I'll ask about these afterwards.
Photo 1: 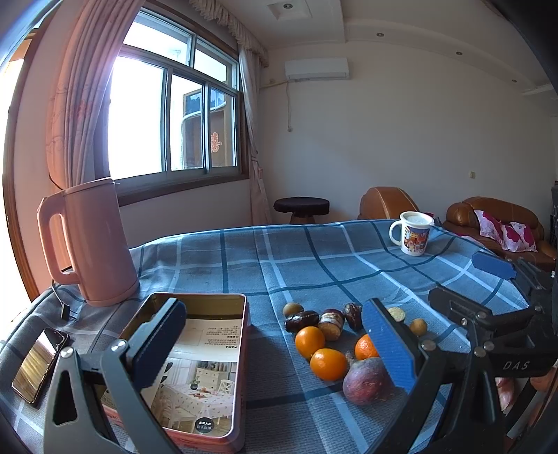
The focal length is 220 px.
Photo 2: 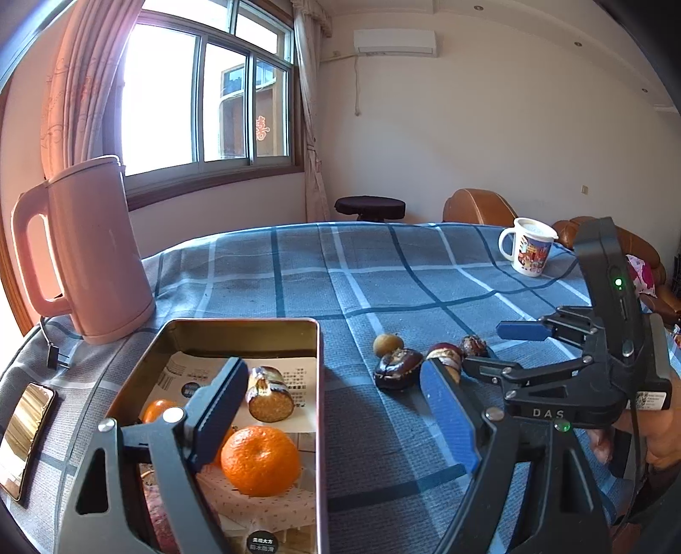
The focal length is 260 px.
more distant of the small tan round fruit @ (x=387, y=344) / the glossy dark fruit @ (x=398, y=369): small tan round fruit
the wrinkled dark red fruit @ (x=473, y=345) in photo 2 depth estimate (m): 0.20
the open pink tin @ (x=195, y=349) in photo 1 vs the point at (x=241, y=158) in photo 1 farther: point at (x=241, y=158) in photo 1
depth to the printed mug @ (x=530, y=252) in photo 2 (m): 0.39
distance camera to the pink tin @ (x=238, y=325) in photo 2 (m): 0.22
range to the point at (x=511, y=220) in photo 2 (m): 1.12
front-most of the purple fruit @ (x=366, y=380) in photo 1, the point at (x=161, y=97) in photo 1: purple fruit @ (x=366, y=380) in photo 1
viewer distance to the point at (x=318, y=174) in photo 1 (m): 2.47
